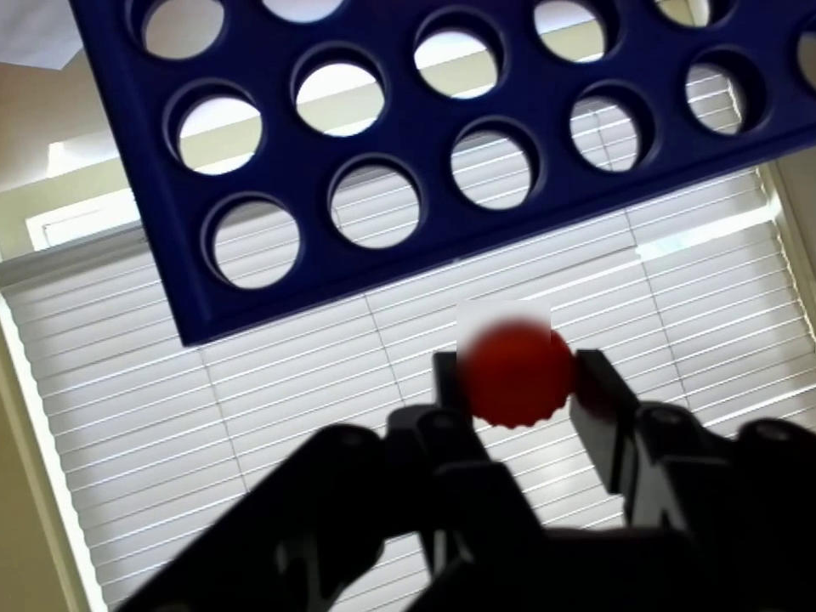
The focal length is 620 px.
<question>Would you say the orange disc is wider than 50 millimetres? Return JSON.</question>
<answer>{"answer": false}</answer>
